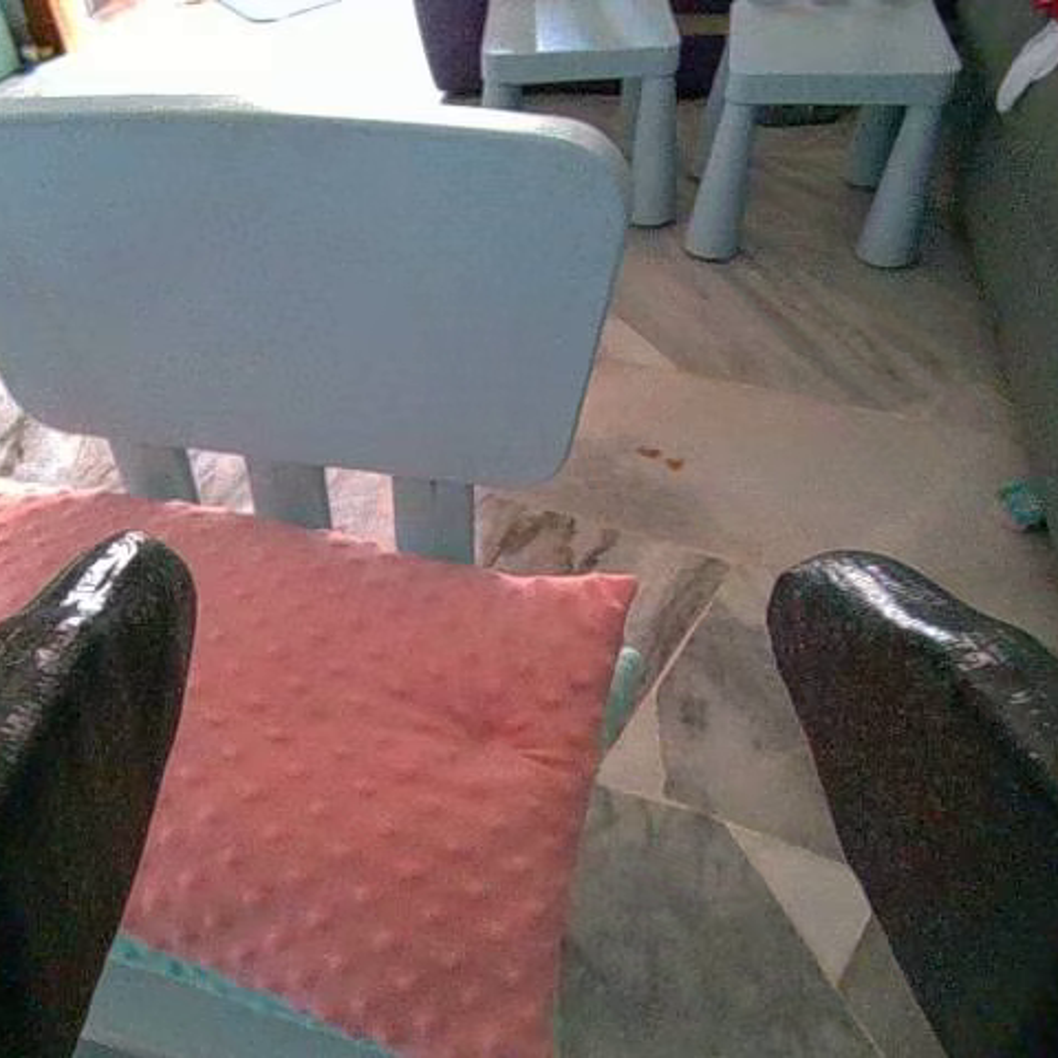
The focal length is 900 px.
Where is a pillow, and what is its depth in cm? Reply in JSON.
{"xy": [347, 750], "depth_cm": 38.6}
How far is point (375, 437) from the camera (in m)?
0.480
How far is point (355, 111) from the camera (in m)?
0.380
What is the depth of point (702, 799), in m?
0.831
